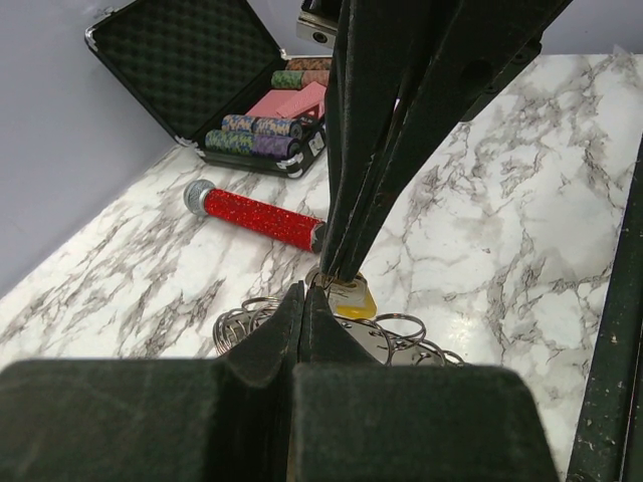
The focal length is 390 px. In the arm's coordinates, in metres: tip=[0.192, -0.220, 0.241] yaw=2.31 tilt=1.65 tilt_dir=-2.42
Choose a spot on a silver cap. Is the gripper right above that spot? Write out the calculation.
Silver cap: at (195, 193)
Where the gripper would land: (397, 466)
Gap right in the image ≈ -0.224 m
Gap up in the image ≈ 0.339 m
Image right, in the arm's axes = (cos(yaw), sin(yaw)) = (cos(2.31), sin(2.31)) = (-0.674, 0.739)
Image up, in the arm's axes = (-sin(yaw), cos(yaw)) = (-0.739, -0.674)
Move = gap right × image right + gap up × image up = -0.224 × (-0.674, 0.739) + 0.339 × (-0.739, -0.674) = (-0.100, -0.394) m
Goal = tip + move = (0.192, -0.220) + (-0.100, -0.394) = (0.092, -0.614) m
Distance to move = √((-0.100)² + (-0.394)²) = 0.406 m
Lined up (within 0.02 m)? 0.406 ≥ 0.02, so no
